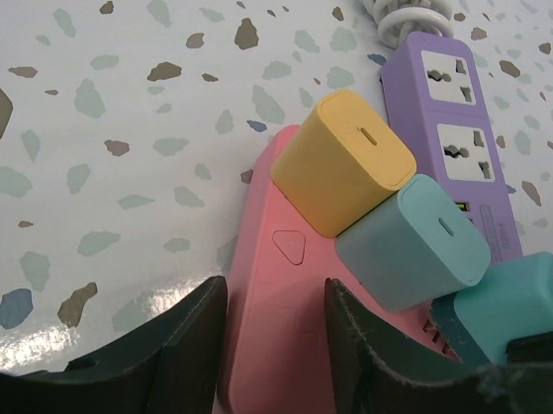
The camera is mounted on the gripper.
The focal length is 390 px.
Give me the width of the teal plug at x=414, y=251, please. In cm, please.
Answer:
4.7 cm
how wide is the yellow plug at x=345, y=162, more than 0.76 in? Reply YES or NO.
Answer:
YES
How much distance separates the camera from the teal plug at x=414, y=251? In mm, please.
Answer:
134 mm
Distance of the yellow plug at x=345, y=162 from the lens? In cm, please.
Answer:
13.4 cm
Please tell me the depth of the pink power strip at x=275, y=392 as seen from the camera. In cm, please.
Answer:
12.7 cm
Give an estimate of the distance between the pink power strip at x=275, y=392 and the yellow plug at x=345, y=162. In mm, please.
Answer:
81 mm
